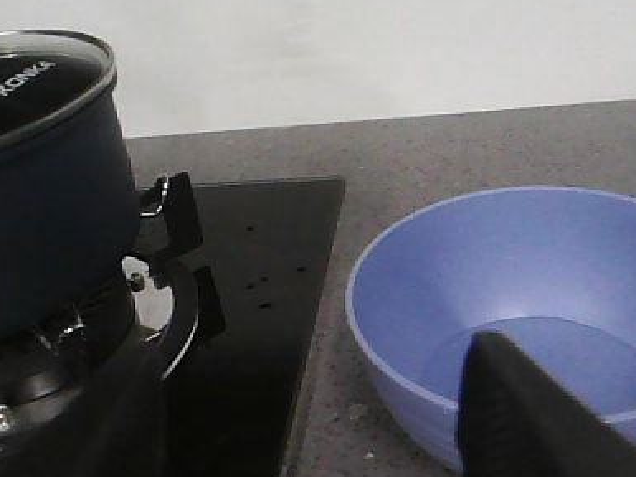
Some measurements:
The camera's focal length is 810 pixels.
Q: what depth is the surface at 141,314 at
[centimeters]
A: It's roughly 44.4 cm from the lens.
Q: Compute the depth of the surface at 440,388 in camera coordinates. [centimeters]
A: Close to 36.5 cm.
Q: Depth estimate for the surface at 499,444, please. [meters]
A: Around 0.099 m.
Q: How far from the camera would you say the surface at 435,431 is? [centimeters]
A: About 28.4 cm.
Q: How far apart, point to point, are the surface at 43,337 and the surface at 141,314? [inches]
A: approx 3.6 in
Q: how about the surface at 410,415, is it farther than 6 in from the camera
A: yes
